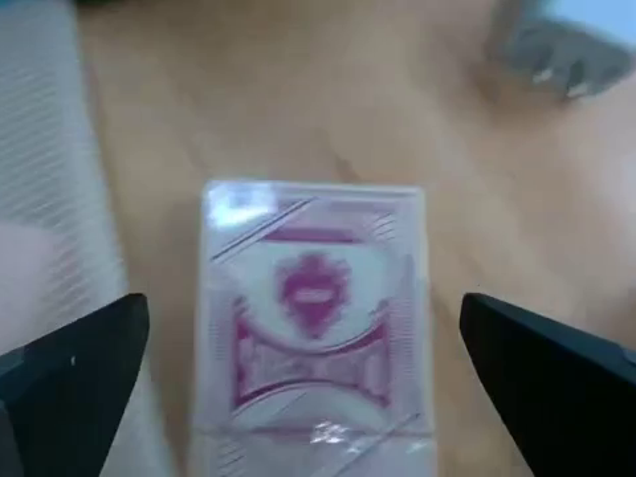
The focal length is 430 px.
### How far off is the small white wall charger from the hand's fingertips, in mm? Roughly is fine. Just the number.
131

